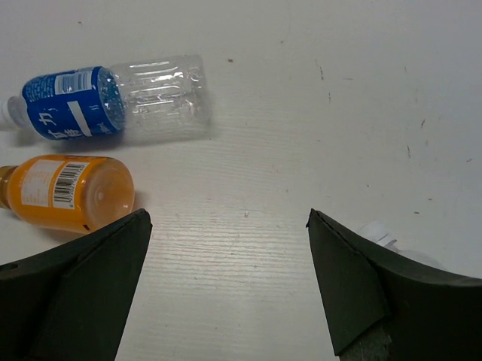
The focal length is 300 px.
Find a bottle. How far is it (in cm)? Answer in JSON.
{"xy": [72, 193], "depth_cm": 20.9}
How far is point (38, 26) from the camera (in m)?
0.376
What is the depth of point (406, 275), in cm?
7.0
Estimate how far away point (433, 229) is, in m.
0.278
